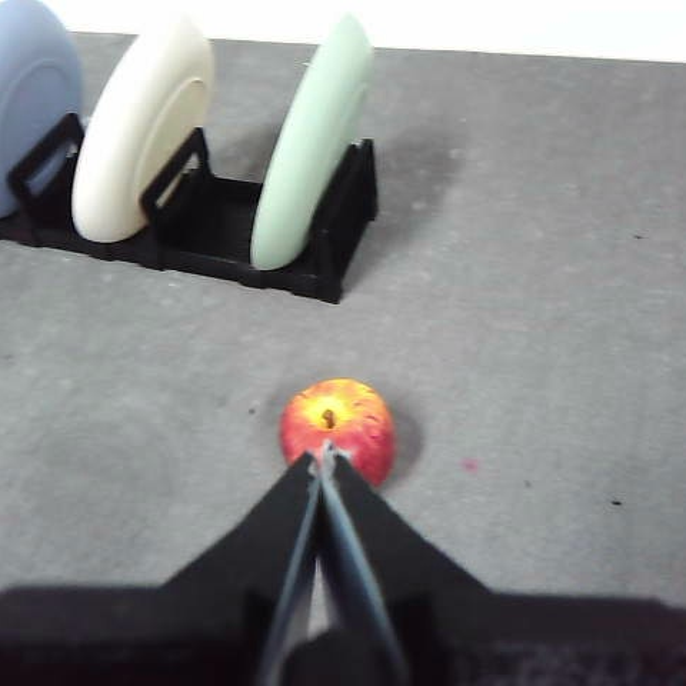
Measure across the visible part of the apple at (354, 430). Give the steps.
Real span ≈ 7.0 cm
Edge pixels: (283, 411), (395, 441)
Apparent span = √((395 − 283)² + (441 − 411)²) = 116 px
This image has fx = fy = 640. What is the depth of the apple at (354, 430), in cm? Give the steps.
Depth = focal length × real span / apparent span = 640 × 7.0 / 116 = 38.6 cm
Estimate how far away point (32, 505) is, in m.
0.44
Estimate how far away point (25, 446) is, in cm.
47.0
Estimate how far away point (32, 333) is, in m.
0.54
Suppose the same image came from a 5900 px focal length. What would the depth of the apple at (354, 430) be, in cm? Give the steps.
Depth = focal length × real span / apparent span = 5900 × 7.0 / 116 = 356.0 cm
